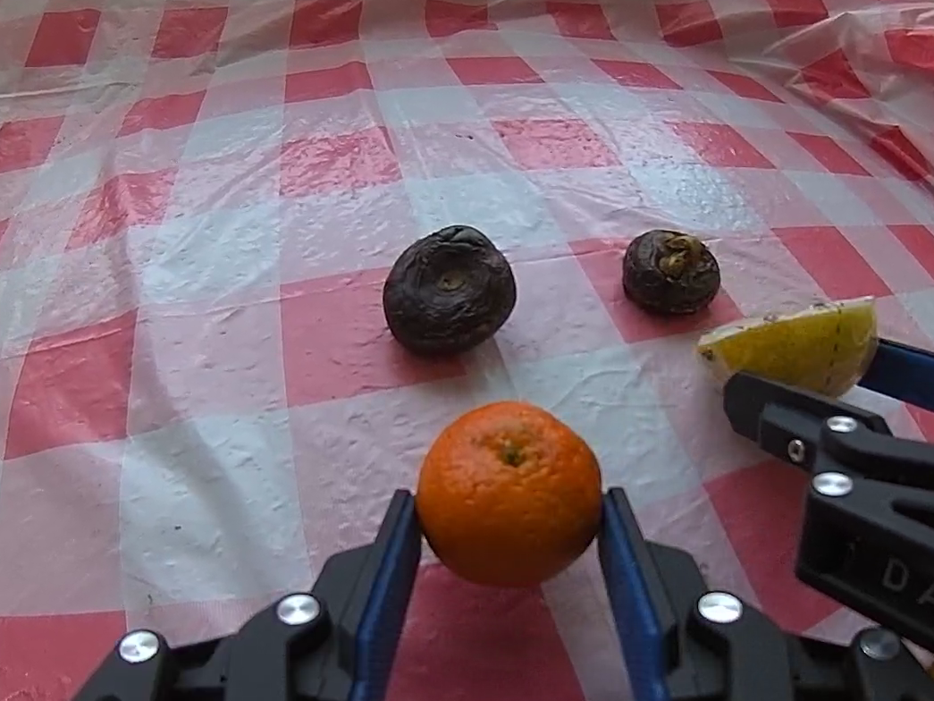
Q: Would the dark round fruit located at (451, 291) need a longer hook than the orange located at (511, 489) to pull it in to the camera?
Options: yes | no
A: yes
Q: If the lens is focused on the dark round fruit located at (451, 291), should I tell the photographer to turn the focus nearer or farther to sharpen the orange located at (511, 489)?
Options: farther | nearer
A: nearer
